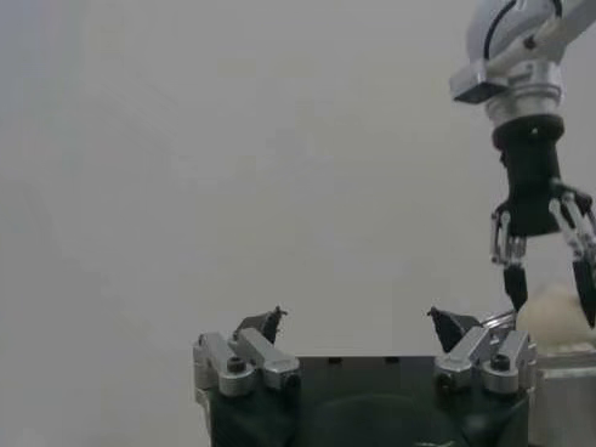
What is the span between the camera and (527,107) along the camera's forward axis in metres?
0.336

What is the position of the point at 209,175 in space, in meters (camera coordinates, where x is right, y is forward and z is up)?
(-0.137, 0.644, 0.075)

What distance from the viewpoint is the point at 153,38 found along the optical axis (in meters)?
0.646

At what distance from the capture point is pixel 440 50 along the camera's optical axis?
657mm

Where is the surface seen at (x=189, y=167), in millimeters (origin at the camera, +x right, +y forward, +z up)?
(-167, 644, 88)

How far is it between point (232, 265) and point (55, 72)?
40.1 centimetres

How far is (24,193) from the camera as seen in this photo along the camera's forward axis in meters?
0.644

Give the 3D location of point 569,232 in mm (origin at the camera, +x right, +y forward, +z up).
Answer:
(229, 314, -8)

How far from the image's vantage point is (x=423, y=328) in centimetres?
63.0

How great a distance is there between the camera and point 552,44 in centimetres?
31.3

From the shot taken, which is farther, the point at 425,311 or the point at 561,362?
the point at 425,311

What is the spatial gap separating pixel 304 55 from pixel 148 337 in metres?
0.509

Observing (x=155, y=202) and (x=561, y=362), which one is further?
(x=155, y=202)

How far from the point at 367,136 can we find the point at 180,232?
33.5 centimetres

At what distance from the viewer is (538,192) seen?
0.342 metres

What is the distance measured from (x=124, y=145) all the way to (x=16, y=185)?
170mm

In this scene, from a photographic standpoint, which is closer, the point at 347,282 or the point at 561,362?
the point at 561,362

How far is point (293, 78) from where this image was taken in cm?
65.0

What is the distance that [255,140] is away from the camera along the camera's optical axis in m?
0.645

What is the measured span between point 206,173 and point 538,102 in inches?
18.57

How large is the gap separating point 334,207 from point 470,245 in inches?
9.33
